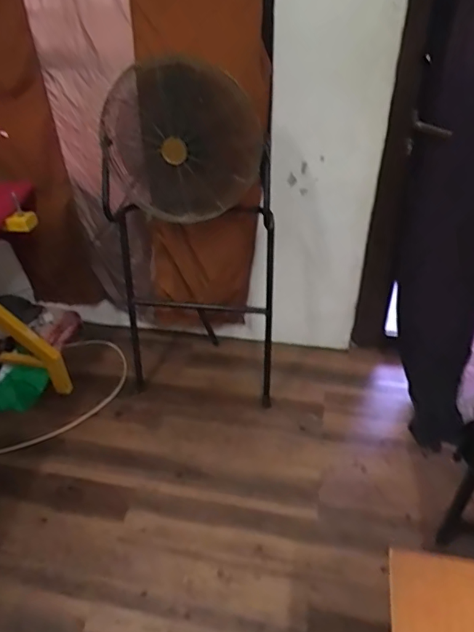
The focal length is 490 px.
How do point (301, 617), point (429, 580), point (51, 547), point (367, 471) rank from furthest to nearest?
point (367, 471) > point (51, 547) > point (301, 617) > point (429, 580)

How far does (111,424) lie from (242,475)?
545 millimetres

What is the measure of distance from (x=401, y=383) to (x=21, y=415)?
152.6cm

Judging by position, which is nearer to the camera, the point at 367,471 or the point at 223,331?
the point at 367,471

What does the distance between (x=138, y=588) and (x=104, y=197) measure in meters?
1.244

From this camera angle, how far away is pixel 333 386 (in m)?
2.111

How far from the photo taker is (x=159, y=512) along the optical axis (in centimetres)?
165.4

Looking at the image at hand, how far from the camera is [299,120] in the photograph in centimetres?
171.9

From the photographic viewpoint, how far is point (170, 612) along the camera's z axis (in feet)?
4.649

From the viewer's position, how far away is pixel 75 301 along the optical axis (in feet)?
7.544

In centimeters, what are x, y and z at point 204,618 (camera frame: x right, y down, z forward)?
(-9.2, 85.5, 140.4)

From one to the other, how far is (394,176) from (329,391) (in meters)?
0.888

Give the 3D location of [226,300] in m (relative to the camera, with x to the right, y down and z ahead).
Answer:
(-0.042, -0.063, 1.996)

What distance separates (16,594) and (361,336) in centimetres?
163.1

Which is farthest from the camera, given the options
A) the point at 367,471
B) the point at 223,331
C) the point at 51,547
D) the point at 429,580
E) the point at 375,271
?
the point at 223,331

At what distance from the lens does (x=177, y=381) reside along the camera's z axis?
2108 millimetres

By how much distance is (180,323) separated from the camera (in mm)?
2225

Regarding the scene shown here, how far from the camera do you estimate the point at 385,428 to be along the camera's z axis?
1.898 m

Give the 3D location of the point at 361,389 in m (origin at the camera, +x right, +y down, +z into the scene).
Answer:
(0.520, 0.307, 2.094)

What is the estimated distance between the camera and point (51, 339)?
215.6 centimetres

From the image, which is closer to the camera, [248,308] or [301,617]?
[301,617]

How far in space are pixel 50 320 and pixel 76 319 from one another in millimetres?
130

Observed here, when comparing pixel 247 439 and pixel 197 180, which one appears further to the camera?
pixel 247 439
